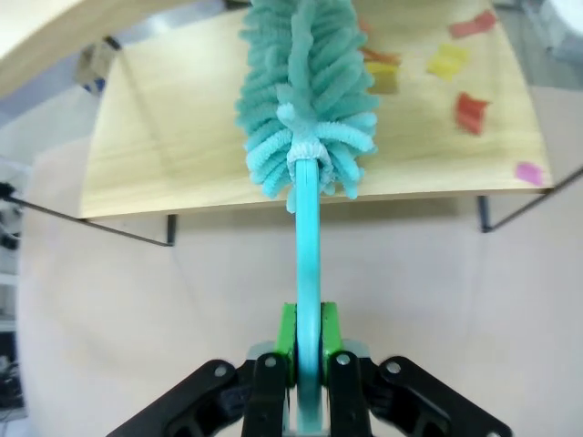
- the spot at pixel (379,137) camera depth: 0.22 meters.
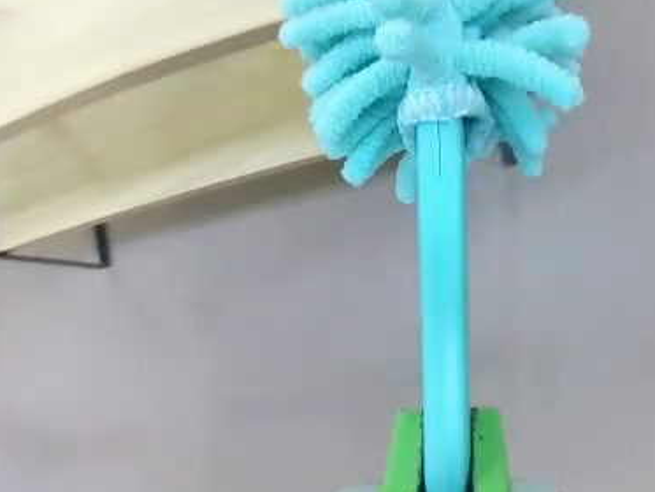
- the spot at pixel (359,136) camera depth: 0.14 meters.
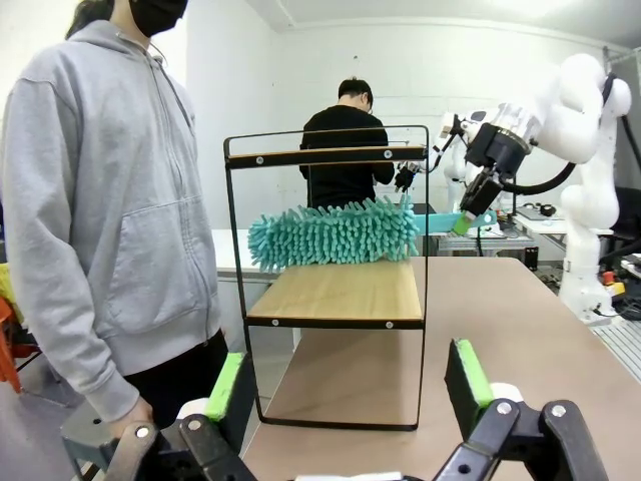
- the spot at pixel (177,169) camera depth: 0.60 meters.
